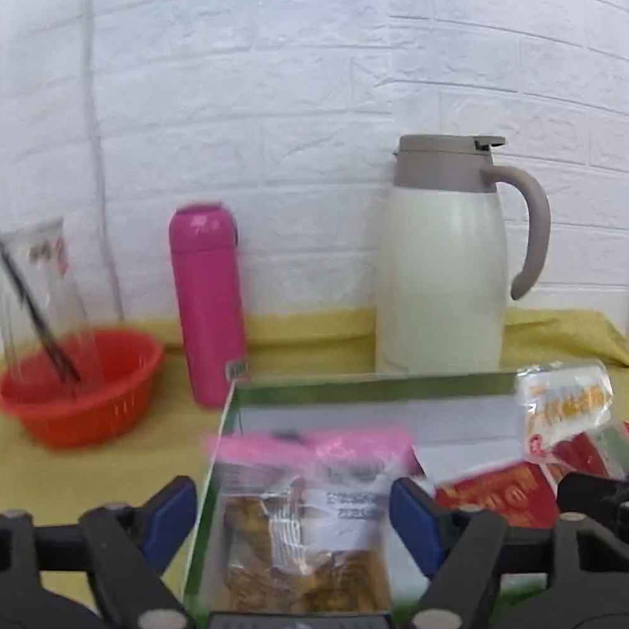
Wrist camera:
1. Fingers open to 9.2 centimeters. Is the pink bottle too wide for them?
no
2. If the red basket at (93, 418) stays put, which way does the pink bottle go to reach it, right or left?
left
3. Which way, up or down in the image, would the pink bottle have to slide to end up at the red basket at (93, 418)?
down
